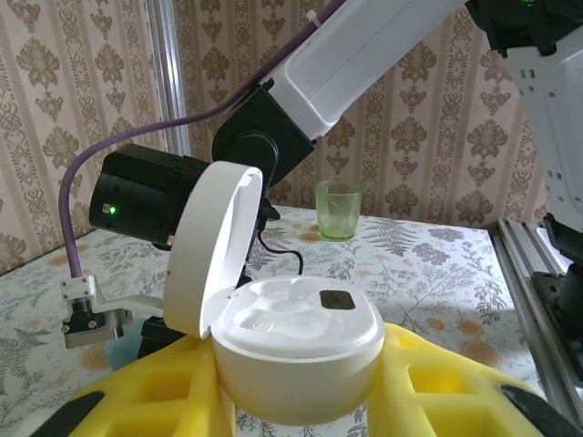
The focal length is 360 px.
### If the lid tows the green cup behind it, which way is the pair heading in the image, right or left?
Left

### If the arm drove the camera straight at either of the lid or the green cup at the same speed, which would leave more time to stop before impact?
The green cup

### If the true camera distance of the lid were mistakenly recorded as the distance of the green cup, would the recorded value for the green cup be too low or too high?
Too low

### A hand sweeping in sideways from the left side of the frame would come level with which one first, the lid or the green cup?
The lid

